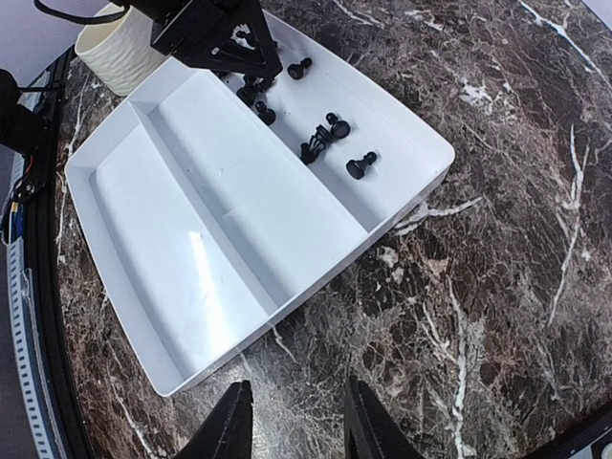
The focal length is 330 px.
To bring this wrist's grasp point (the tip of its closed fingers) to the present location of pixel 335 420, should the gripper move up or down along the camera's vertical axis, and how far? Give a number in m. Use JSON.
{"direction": "down", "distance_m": 0.080}

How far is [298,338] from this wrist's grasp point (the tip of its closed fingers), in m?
0.132

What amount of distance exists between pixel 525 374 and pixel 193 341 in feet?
0.819

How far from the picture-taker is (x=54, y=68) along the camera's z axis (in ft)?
1.456

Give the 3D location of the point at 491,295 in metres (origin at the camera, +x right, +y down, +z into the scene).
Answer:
(0.135, 0.045, 0.196)

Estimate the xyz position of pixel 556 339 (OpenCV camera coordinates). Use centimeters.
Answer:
(18.5, 7.8, 17.4)

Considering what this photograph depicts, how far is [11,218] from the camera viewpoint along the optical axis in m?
0.357

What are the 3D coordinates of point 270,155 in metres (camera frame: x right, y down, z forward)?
(-0.022, -0.061, 0.262)

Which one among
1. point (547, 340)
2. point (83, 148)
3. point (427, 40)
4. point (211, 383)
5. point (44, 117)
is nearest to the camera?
point (547, 340)

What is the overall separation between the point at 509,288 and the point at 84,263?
38.4 cm

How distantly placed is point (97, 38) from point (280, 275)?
350mm

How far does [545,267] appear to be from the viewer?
189 mm

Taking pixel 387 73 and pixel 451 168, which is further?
pixel 387 73

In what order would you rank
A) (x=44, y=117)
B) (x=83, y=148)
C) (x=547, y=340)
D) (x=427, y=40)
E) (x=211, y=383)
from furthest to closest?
(x=44, y=117) > (x=83, y=148) > (x=427, y=40) > (x=211, y=383) > (x=547, y=340)

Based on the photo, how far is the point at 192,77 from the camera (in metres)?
0.311

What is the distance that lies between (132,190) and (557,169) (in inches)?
15.03

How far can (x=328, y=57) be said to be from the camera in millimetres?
245

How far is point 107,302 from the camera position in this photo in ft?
0.896

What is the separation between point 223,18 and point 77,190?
0.737 ft

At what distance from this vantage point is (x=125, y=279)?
0.862ft

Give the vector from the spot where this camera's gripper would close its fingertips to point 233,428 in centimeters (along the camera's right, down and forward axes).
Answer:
(-1.7, -0.1, -2.1)

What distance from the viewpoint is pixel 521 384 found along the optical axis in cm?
17.4

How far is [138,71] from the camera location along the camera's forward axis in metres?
0.305

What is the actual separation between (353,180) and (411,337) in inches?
4.72

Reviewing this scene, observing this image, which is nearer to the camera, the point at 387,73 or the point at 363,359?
the point at 363,359

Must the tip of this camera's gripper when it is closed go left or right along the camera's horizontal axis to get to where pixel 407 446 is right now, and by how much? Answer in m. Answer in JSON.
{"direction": "right", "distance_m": 0.024}

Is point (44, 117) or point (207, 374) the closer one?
point (207, 374)
